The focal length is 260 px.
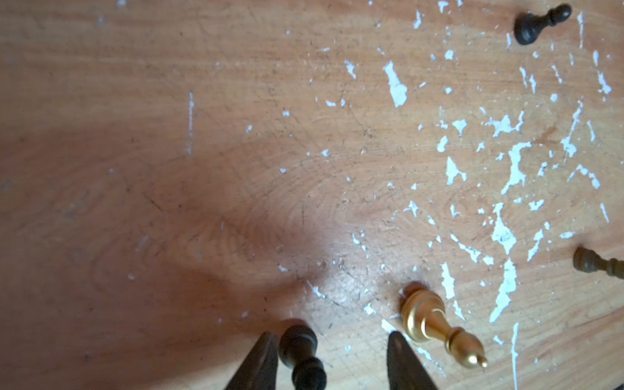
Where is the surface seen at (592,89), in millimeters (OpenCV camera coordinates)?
(197, -69, 171)

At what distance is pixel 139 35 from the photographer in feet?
0.316

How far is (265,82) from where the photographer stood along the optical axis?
0.109 m

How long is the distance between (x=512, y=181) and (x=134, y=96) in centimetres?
19.5

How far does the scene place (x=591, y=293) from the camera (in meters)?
0.188

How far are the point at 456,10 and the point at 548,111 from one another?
3.52 inches

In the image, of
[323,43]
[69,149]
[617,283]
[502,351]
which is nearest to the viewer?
[69,149]

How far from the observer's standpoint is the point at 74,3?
9.1 centimetres

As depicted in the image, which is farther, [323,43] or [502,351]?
[502,351]

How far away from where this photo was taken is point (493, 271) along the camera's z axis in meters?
0.155

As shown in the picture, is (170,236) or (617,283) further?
(617,283)

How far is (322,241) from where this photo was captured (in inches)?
4.76

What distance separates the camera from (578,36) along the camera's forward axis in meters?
0.163

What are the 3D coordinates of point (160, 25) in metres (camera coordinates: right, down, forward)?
(-0.053, -0.056, 0.098)

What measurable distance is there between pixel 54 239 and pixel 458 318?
0.615ft

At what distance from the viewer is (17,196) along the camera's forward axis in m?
0.090

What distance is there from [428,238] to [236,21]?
0.425 ft

